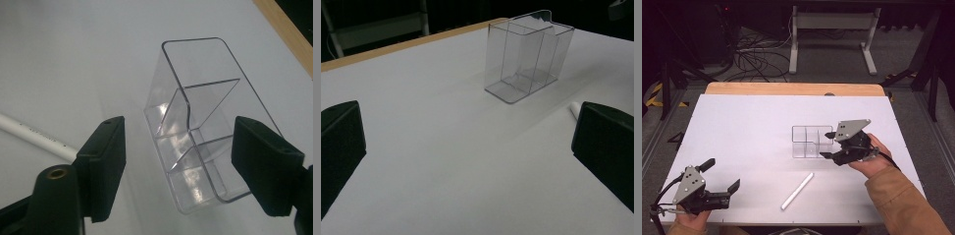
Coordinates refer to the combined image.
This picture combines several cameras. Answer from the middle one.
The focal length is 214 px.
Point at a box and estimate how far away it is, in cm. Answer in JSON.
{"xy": [529, 54], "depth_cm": 28.5}
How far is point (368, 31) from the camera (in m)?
1.660
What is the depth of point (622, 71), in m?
0.387
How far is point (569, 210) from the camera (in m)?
0.191
